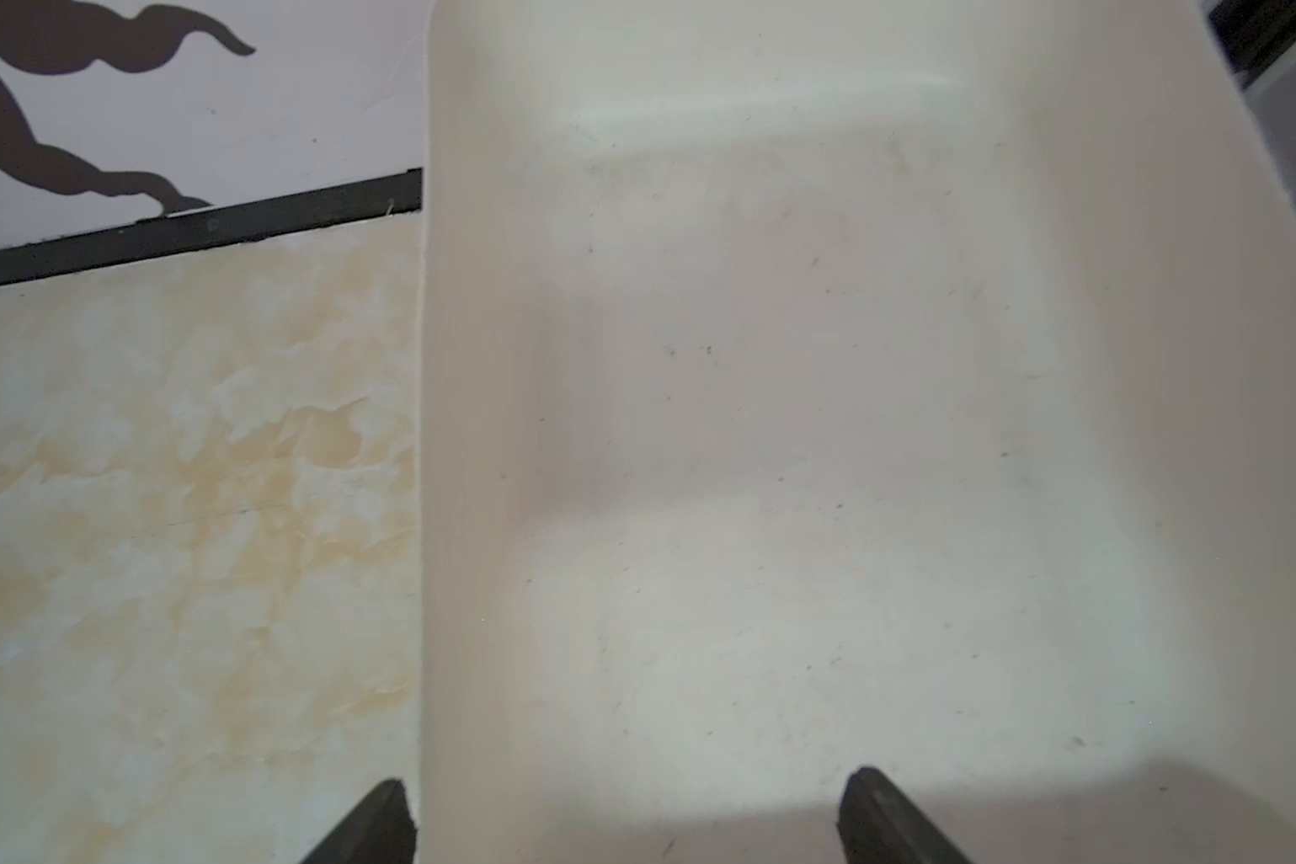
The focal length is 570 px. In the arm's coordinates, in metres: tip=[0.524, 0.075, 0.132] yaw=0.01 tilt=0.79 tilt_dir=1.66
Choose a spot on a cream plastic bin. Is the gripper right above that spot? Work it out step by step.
Cream plastic bin: at (916, 465)
Spot straight below the gripper: (650, 741)
Offset right in the picture ≈ 0.108 m
Offset up in the picture ≈ 0.096 m
Picture right, in the arm's axes = (cos(yaw), sin(yaw)) = (cos(0.01), sin(0.01)) = (1.000, 0.010)
Picture up, in the arm's axes = (-sin(yaw), cos(yaw)) = (-0.010, 1.000)
Move = offset right * picture right + offset up * picture up = 0.108 * (1.000, 0.010) + 0.096 * (-0.010, 1.000) = (0.107, 0.097) m
Goal = tip + move = (0.524, 0.075) + (0.107, 0.097) = (0.631, 0.172) m
Length of the move = sqrt(0.107^2 + 0.097^2) = 0.144 m
Lined up (within 0.02 m)? 0.144 >= 0.02, so no
